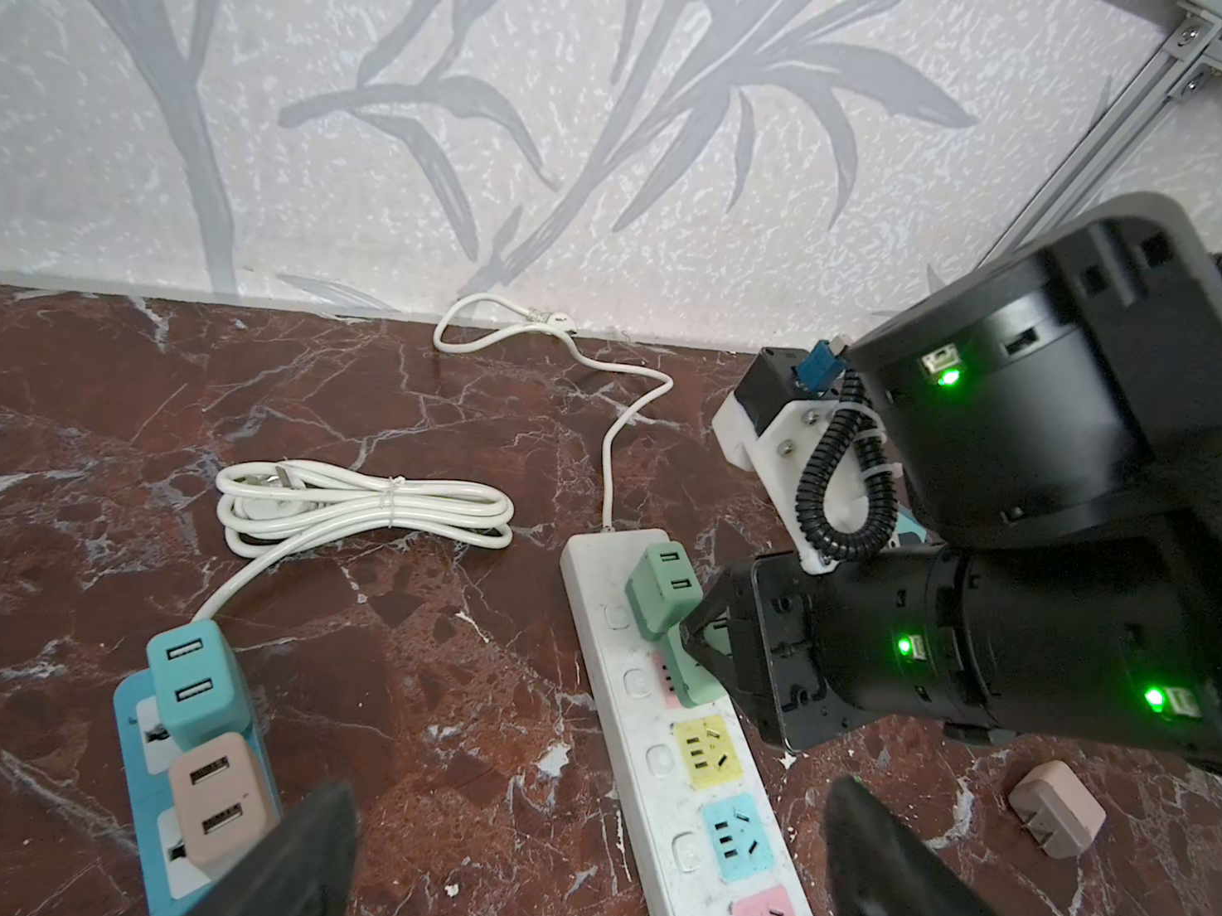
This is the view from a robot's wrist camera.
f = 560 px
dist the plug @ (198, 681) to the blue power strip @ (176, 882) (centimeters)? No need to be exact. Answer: about 8 centimeters
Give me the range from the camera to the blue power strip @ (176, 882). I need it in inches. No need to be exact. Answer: about 9 inches
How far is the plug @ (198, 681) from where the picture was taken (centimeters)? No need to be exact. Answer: about 23 centimeters
